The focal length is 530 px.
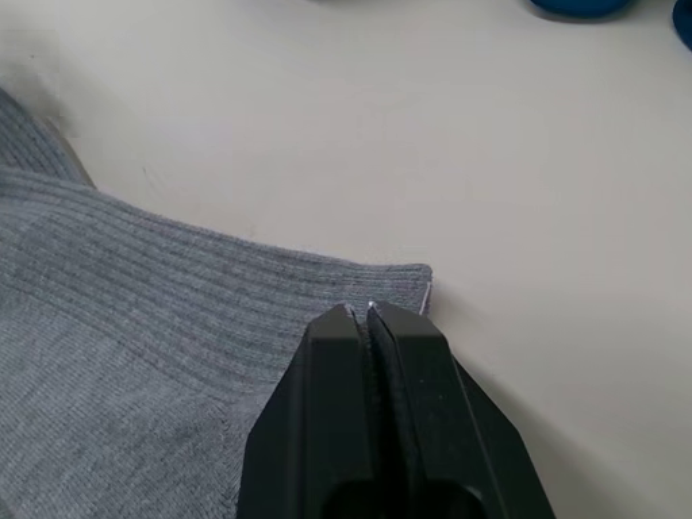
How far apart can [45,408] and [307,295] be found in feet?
0.215

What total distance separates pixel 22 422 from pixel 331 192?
0.093 meters

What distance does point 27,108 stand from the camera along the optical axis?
186 millimetres

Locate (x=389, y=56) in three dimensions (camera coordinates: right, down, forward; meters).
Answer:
(0.014, -0.064, 0.168)

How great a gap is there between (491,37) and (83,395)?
0.151 m

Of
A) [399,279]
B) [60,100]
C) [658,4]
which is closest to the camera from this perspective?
[399,279]

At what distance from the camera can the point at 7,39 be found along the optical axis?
21.7 cm

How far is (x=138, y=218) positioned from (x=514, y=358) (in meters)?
0.106

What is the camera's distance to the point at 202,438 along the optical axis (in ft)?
0.342

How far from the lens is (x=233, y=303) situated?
0.129 metres

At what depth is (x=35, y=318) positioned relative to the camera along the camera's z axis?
0.137 meters

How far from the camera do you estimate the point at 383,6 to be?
0.179 meters

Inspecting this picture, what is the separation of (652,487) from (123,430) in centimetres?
10.6

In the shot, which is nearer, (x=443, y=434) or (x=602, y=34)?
(x=443, y=434)

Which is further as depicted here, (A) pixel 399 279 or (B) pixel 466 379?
(A) pixel 399 279

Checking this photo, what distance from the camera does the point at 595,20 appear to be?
6.18 inches

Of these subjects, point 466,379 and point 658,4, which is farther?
point 658,4

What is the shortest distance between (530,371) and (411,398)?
6.1 centimetres

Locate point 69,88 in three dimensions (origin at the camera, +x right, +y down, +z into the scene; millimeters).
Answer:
(-105, -65, 194)

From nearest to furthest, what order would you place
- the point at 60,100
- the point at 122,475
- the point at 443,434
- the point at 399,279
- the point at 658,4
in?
the point at 443,434, the point at 122,475, the point at 399,279, the point at 658,4, the point at 60,100

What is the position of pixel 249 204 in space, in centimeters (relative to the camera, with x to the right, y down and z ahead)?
(-2.7, -1.5, 14.7)

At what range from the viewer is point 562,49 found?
0.509ft

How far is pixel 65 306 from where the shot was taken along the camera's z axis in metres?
0.138
